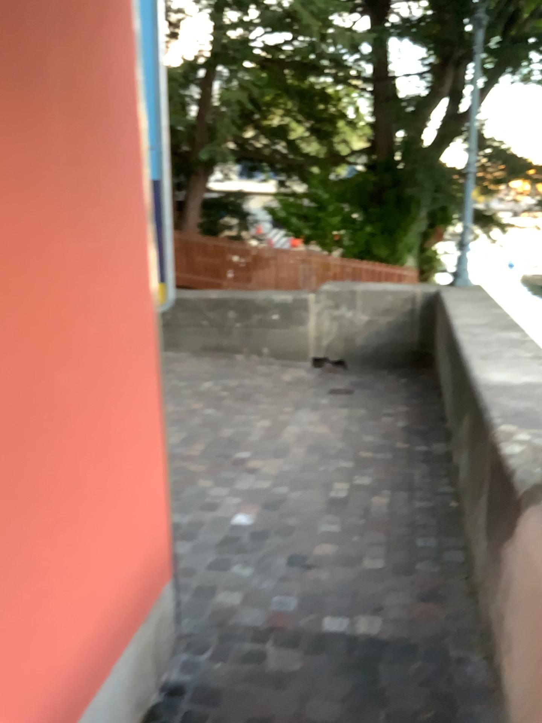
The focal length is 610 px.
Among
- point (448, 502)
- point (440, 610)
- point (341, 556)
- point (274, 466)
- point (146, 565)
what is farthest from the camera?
point (274, 466)

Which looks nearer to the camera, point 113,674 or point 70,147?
point 70,147

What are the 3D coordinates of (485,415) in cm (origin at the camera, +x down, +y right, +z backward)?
(22, 78, -220)

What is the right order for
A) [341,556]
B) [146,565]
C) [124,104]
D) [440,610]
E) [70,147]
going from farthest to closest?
[341,556], [440,610], [146,565], [124,104], [70,147]

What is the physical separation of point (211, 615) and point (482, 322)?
8.88 ft

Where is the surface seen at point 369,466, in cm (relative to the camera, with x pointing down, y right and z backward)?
(65, 57, -349)

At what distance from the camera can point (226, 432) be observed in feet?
13.3

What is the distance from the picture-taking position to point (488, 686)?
5.98 ft

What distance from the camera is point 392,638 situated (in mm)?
2049

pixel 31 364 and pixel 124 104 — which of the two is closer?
pixel 31 364

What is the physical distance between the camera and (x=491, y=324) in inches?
153

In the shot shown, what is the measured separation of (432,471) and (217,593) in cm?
157

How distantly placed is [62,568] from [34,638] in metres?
0.14

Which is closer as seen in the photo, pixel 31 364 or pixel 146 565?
pixel 31 364

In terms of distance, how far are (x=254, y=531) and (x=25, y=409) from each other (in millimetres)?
1808

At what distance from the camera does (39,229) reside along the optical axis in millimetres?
1180

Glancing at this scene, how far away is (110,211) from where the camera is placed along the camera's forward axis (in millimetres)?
1465

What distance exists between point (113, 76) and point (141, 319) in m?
0.61

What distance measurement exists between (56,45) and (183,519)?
2174mm

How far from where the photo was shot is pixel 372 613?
7.17 feet

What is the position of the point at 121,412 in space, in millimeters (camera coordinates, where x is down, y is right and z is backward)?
(153, -385, -1579)

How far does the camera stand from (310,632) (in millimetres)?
2084

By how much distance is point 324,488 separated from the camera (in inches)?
126
